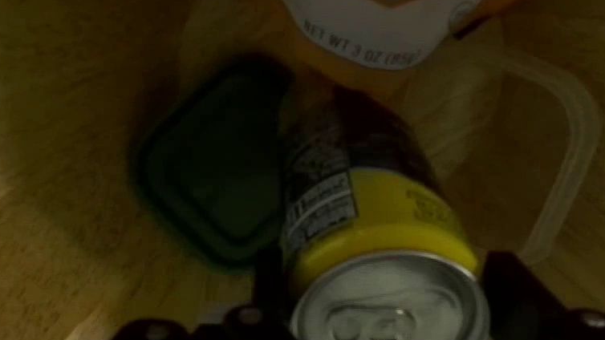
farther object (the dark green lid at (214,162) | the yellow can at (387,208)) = the dark green lid
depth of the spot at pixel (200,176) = 10.4 in
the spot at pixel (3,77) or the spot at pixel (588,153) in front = the spot at pixel (3,77)
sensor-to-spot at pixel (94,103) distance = 9.5 in
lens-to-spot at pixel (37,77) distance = 8.1 in
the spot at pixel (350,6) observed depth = 7.6 in
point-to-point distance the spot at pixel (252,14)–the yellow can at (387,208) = 6.3 in
